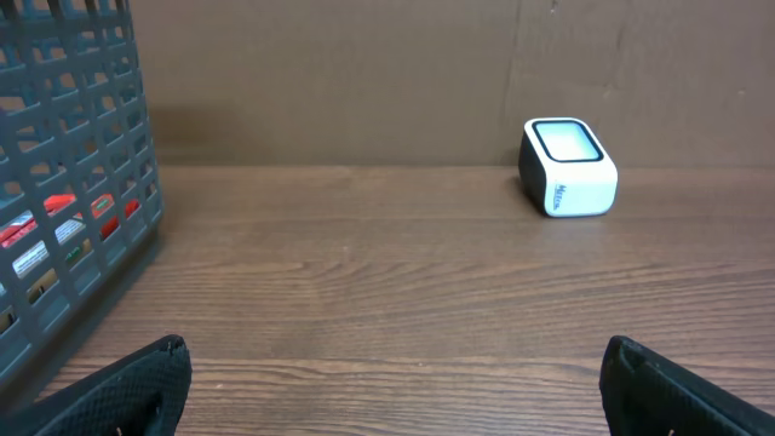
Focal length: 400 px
Output the position of the small white scanner relative to the camera: x, y, z in inches, axes x forward, y left, z up.

(18.0, -8.3, 2.1)

